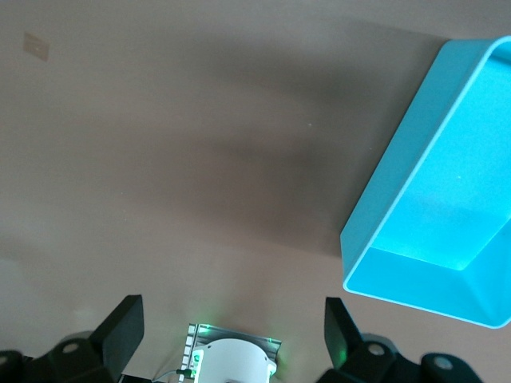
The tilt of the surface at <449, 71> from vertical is 5°.
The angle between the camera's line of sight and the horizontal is 59°.
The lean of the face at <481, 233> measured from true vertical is 89°.
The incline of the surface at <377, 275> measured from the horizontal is 88°.
